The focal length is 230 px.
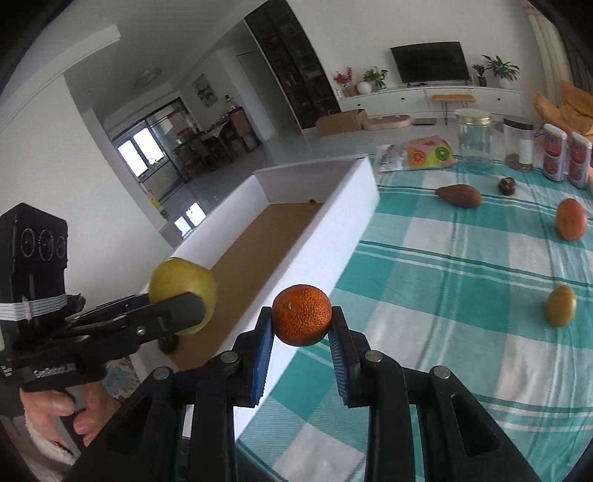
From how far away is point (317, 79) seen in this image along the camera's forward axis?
2434 mm

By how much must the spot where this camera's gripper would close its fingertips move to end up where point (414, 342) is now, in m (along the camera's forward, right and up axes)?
(0.093, 0.129, -0.062)

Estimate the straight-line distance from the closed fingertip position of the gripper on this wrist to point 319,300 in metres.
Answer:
0.018

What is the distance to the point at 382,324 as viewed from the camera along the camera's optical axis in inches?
10.08

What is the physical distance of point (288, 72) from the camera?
252.5 centimetres

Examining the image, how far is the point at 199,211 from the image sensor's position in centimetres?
266.8

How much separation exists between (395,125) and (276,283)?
2572 mm

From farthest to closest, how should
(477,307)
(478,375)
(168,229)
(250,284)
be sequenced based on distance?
(168,229) > (250,284) > (477,307) > (478,375)

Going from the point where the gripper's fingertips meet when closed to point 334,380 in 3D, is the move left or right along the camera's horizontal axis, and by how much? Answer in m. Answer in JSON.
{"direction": "right", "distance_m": 0.038}

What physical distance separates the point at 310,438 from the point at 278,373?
9.4 centimetres

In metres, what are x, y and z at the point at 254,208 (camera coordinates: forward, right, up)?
(0.567, -0.116, 0.119)

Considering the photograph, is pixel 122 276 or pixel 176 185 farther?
pixel 176 185

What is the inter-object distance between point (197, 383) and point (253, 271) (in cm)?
36.4

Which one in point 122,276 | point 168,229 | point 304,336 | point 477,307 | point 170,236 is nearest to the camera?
point 304,336

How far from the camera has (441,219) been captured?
32.9 cm

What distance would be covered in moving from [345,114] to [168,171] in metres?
4.279

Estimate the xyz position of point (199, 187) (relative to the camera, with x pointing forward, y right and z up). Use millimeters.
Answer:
(3658, -1786, 1209)

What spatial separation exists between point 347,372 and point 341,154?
7.585 feet

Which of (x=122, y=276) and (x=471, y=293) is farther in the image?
(x=122, y=276)

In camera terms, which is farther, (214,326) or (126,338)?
(214,326)

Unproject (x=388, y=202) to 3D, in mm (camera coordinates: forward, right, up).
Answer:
(414, 172, 101)

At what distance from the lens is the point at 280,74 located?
260.5 cm

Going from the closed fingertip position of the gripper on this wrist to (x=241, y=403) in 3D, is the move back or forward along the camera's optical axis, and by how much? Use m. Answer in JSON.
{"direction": "back", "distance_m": 0.063}

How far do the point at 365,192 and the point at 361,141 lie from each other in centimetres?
215.4

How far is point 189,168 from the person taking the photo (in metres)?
4.476

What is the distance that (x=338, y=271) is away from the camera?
0.333 m

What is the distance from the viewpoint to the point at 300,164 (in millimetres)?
457
